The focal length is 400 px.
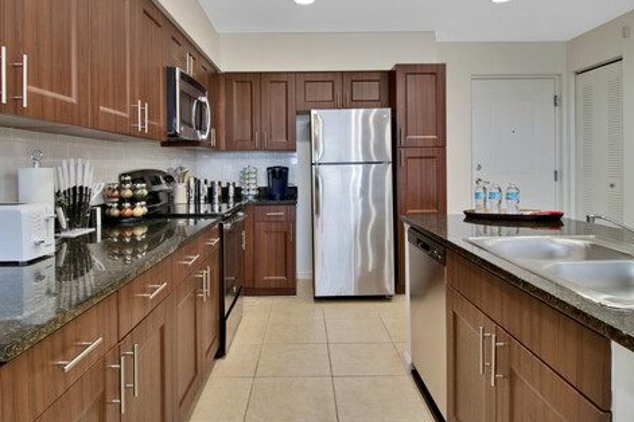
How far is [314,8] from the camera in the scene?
333cm

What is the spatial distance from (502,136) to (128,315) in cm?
435

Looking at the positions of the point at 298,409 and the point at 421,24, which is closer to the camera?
the point at 298,409

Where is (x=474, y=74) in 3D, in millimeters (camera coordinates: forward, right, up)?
(4392, 1738, 1518)

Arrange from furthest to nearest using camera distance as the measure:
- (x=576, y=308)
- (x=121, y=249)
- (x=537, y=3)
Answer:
1. (x=537, y=3)
2. (x=121, y=249)
3. (x=576, y=308)

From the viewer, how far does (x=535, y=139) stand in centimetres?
450

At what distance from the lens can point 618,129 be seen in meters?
3.80

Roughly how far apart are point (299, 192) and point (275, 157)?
0.46 meters

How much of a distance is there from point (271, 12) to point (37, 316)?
3.25 meters

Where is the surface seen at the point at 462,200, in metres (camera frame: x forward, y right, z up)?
(4.47, 1.59, 0.12)

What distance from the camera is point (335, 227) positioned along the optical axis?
3.73 m

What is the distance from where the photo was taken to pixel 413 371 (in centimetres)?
241

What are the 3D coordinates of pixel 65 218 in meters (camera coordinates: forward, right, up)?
(1.76, -1.10, -0.03)

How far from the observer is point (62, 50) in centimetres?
134

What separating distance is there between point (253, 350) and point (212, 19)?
2824 millimetres

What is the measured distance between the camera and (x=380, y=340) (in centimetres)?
291

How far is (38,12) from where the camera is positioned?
120 centimetres

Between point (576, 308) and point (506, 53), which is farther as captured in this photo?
point (506, 53)

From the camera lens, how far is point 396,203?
3799mm

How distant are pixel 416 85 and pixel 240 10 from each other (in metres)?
1.71

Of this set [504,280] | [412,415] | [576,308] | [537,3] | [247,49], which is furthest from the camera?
[247,49]

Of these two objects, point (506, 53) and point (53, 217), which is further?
point (506, 53)

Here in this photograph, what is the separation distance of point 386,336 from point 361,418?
39.0 inches
